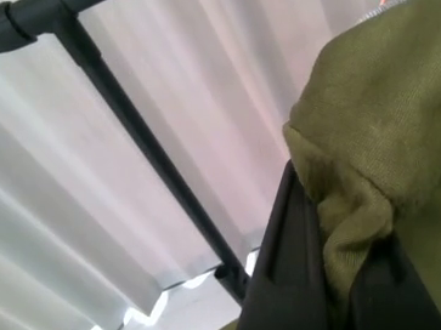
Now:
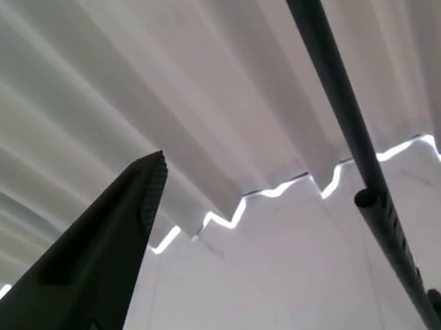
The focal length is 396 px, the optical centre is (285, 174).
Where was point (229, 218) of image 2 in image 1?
[148, 314]
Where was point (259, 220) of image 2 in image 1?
[179, 313]
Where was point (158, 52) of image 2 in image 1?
[77, 163]
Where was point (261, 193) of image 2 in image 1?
[182, 285]
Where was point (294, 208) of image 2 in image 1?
[211, 298]
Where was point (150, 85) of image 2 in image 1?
[69, 191]
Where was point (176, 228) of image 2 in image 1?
[96, 329]
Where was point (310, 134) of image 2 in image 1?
[221, 226]
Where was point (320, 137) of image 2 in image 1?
[231, 229]
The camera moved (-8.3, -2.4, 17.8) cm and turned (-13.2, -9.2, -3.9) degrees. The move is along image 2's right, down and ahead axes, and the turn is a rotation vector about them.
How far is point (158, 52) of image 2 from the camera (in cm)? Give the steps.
In image 1: (77, 163)
Lens distortion: small
With the camera's turn undone = (77, 163) rotated by (13.2, 9.2, 3.9) degrees = (151, 61)
Parallax in y = 61 - 52 = 9 px, too small to triangulate
Depth ≈ 106.5 cm
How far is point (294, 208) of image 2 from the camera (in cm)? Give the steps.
In image 1: (211, 298)
Lens distortion: small
With the camera's turn undone = (211, 298) rotated by (13.2, 9.2, 3.9) degrees = (273, 199)
Parallax in x = 273 - 294 = -21 px
Pixels from centre = 273 - 285 = -12 px
Depth = (focal length · move right - pixels from centre · move ahead) / parallax = (396 · (-8.3) - (-12) · 17.8) / (-21) = (-3286.8 - (-213.6)) / (-21) = -3073.2 / (-21) = 146.3 cm
